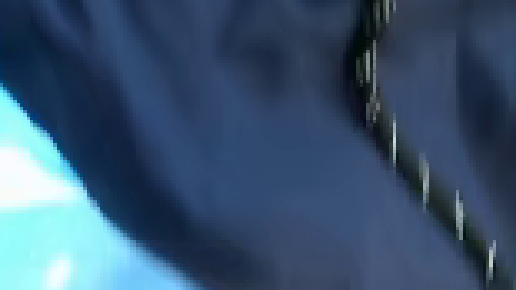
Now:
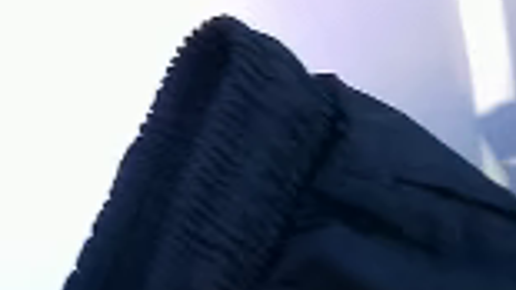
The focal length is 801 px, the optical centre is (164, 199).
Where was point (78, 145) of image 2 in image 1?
out of view
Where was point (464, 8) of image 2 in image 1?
out of view
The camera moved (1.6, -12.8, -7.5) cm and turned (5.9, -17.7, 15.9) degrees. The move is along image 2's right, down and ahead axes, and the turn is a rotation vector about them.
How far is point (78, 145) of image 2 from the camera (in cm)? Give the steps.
Same point in image 1: out of view, so can't triangulate
Depth by eye ≈ 22.4 cm
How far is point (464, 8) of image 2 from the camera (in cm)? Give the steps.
Same point in image 1: out of view, so can't triangulate
Depth by eye ≈ 25.9 cm
